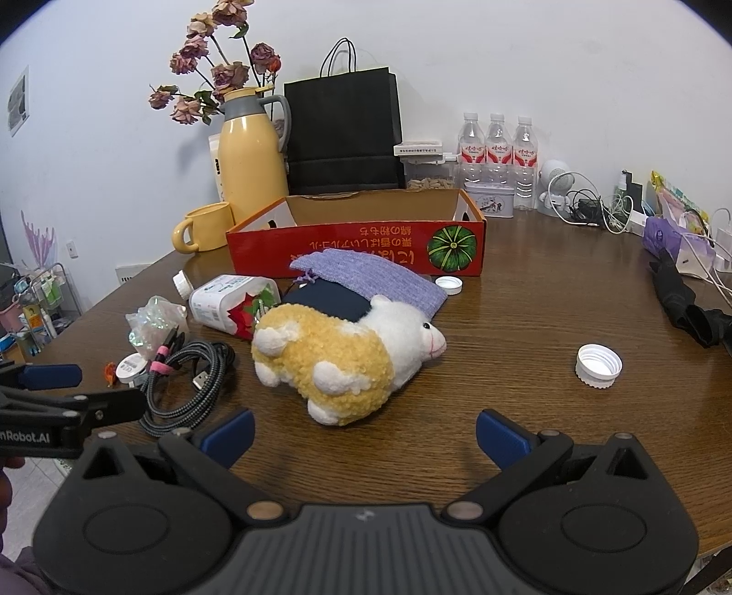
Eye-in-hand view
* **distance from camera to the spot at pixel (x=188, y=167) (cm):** 87.3
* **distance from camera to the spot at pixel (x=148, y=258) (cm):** 110.8
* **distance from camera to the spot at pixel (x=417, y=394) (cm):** 24.2
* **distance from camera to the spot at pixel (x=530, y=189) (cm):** 67.8
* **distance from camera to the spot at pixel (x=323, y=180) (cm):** 71.6
